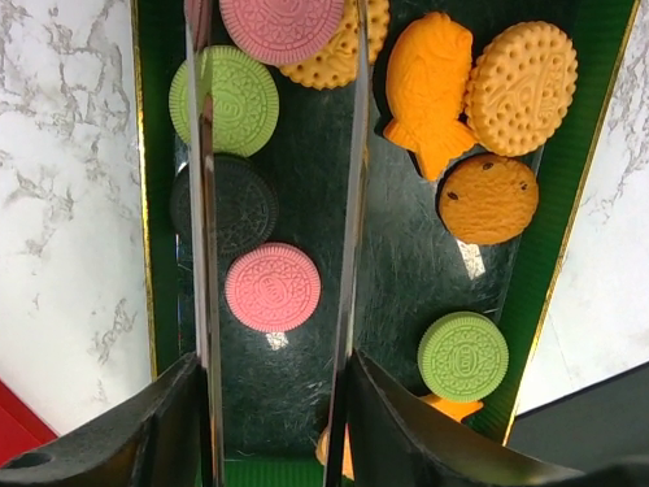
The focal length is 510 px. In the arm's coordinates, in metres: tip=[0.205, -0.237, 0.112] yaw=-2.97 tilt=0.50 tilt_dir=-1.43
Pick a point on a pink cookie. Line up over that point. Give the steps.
Pink cookie: at (279, 18)
Spot straight below the gripper: (271, 267)
Offset right in the image ~ 0.004 m
Offset up in the image ~ 0.100 m
Image right, in the arm's axes = (cos(yaw), sin(yaw)) = (cos(-2.97), sin(-2.97)) = (-0.985, -0.171)
Image up, in the arm's axes = (-sin(yaw), cos(yaw)) = (0.171, -0.985)
Move = offset right * image right + offset up * image up = 0.004 * (-0.985, -0.171) + 0.100 * (0.171, -0.985) = (0.013, -0.099) m
Goal = tip + move = (0.205, -0.237) + (0.013, -0.099) = (0.218, -0.336) m
Length of the move = sqrt(0.013**2 + (-0.099)**2) = 0.100 m
Lined up before the move (within 0.02 m)? 0.100 >= 0.02, so no
